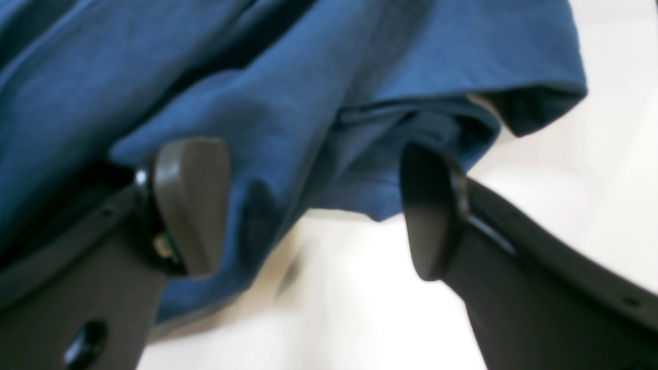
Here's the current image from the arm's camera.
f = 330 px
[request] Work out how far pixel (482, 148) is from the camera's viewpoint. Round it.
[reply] About 18 cm.
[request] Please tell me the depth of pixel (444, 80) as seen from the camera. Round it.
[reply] About 16 cm.
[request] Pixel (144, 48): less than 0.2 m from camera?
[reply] Yes.
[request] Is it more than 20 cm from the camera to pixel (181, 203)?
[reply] No.
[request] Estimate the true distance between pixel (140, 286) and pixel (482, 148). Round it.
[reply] About 17 cm.
